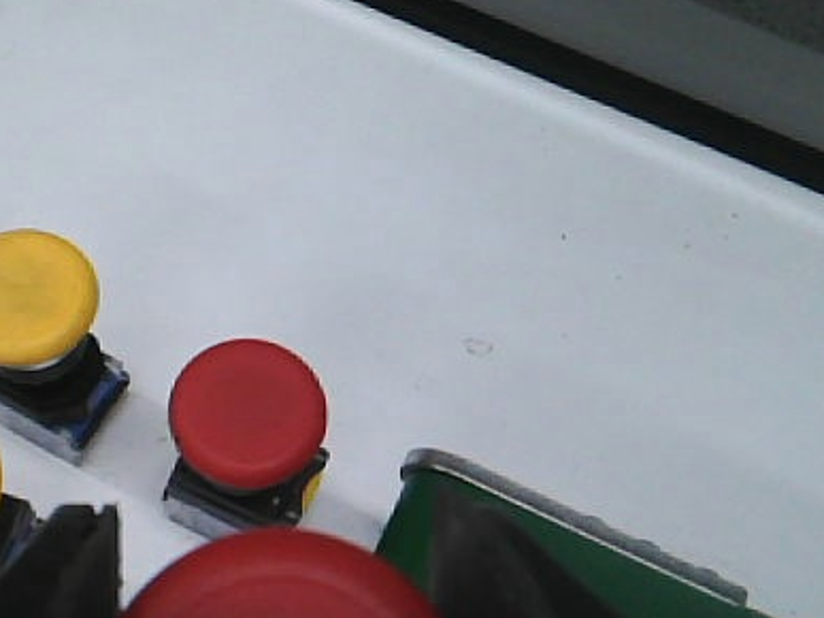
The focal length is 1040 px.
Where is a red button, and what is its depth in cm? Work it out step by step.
Position in the image: (248, 403)
Opposite edges: (171, 414), (324, 414)
Size in pixels = 324 - 171 = 153 px
Real size ≈ 3.6 cm
Distance = focal length * real size / size in pixels = 1040 * 3.6 / 153 = 24.5 cm
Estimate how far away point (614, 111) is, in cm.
39.0
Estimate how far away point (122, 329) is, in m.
0.339
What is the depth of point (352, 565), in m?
0.108
